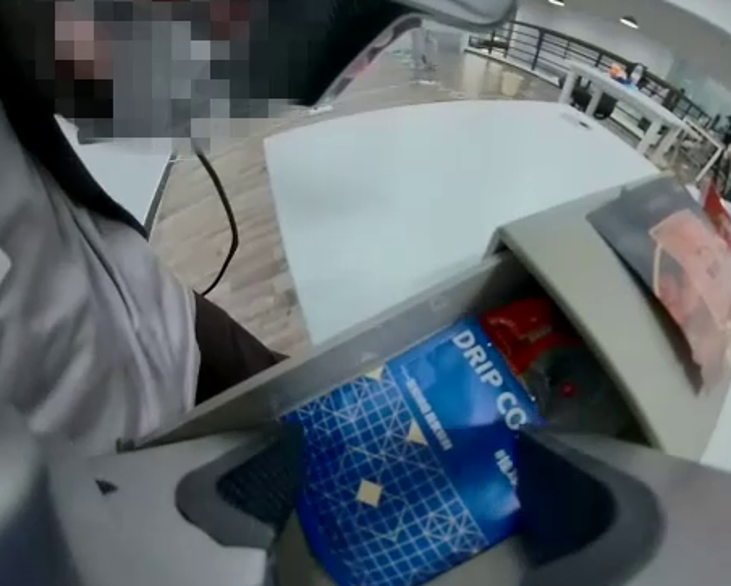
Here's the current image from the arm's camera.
Prompt: How far off is point (367, 358) from whoever took this picture?
A) 0.100 metres
B) 0.053 metres
C) 0.028 metres
D) 0.015 metres
Response: A

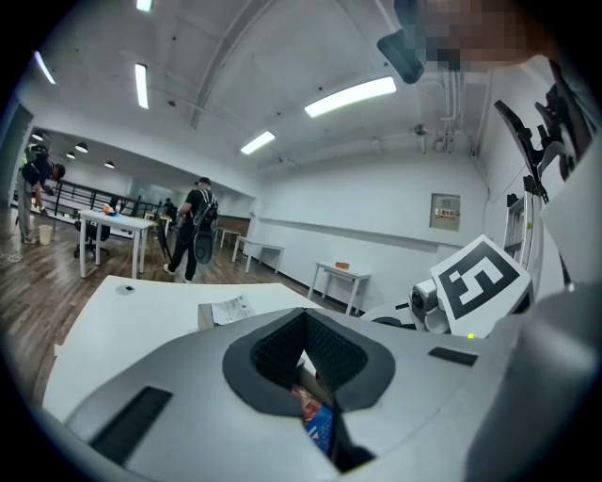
Prompt: How far off is point (255, 191) from whoever took this picture?
A) 4.522 metres
B) 0.755 metres
C) 1.371 metres
D) 2.489 metres
Response: A

